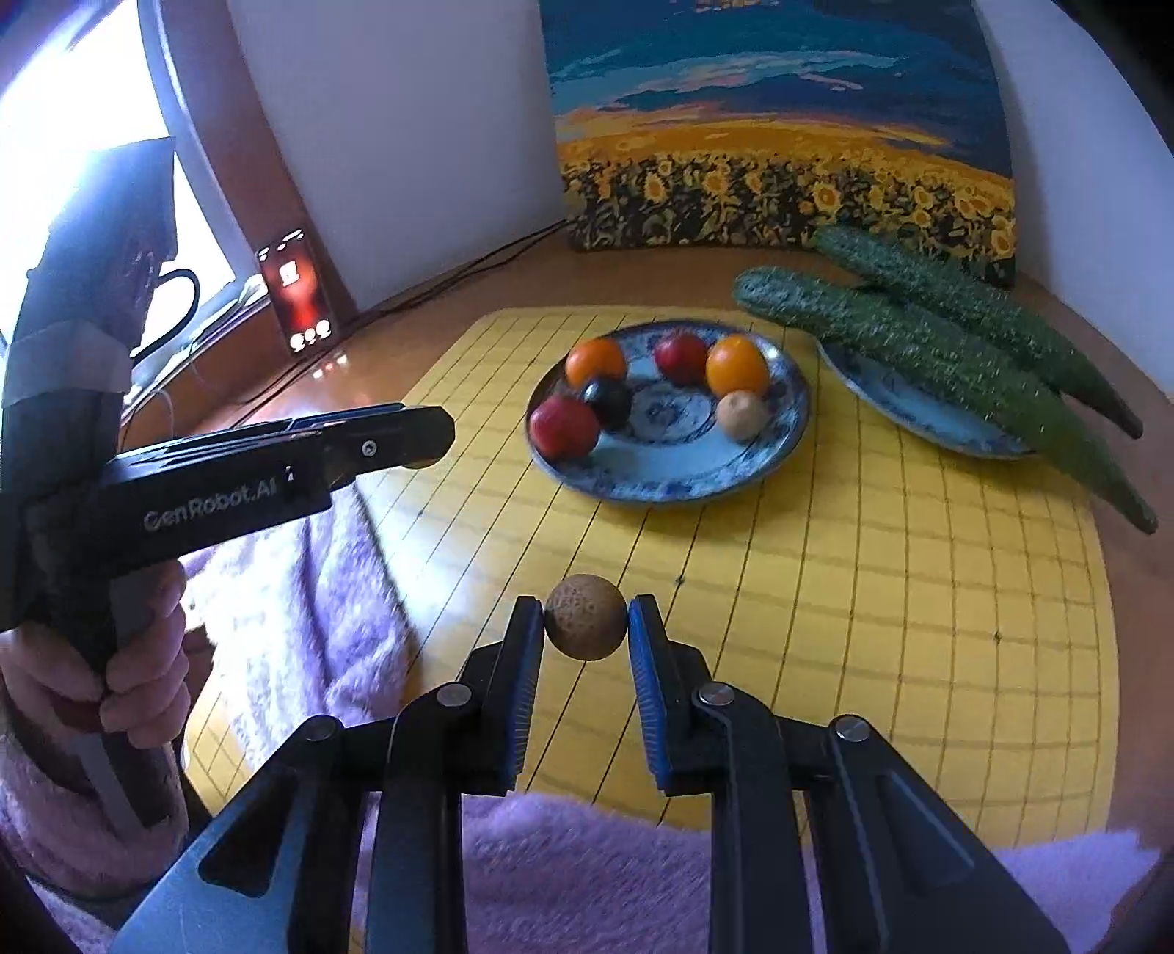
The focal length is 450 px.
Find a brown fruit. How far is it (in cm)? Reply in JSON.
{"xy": [585, 607], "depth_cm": 11.8}
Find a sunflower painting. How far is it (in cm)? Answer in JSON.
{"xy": [706, 120], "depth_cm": 31.5}
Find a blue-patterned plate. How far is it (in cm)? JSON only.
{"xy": [670, 455], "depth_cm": 21.3}
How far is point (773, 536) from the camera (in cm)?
17.7
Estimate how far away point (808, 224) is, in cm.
33.8
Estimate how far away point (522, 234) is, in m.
0.508
